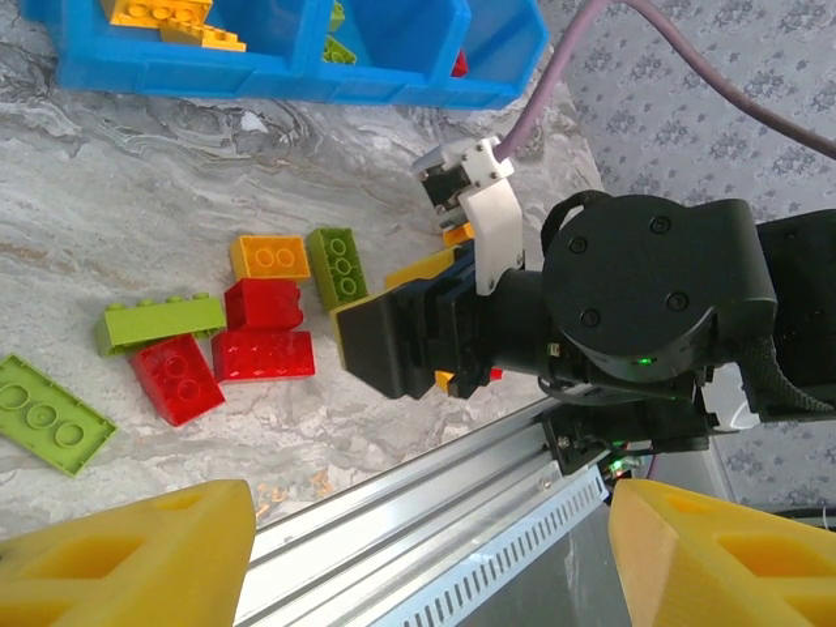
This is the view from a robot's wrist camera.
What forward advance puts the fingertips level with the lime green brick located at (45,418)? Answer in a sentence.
The approach-axis offset between the TCP and the lime green brick located at (45,418) is 14.1cm.
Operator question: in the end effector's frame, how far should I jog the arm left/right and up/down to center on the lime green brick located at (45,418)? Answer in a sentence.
To line the gripper up with the lime green brick located at (45,418) in its own frame, it should move 19.8cm left and 8.9cm down.
